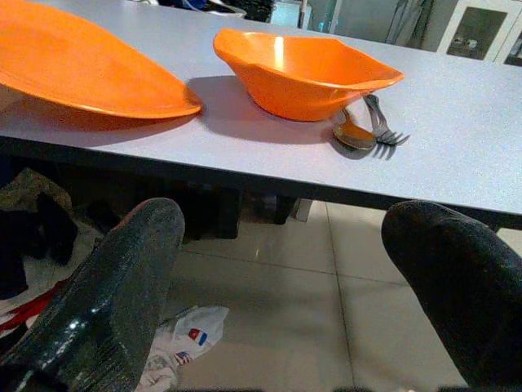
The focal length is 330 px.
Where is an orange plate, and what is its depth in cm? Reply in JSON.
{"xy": [287, 63], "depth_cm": 38.0}
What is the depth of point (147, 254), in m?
0.07
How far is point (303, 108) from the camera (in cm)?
29.8
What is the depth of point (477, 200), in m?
0.25
